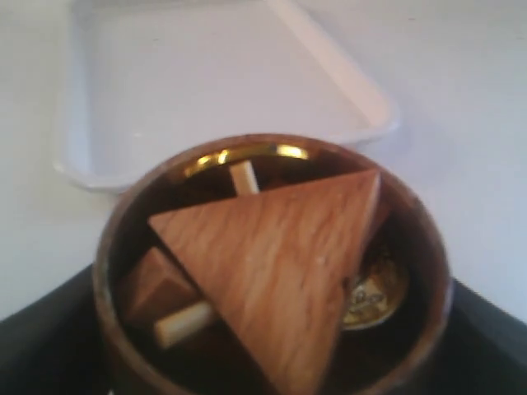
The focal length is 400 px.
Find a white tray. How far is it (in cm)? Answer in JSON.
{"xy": [165, 76], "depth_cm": 27.7}
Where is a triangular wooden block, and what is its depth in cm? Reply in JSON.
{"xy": [273, 257], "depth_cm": 7.6}
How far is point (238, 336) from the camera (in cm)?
6.9
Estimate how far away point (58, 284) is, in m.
0.162
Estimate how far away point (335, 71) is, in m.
0.274
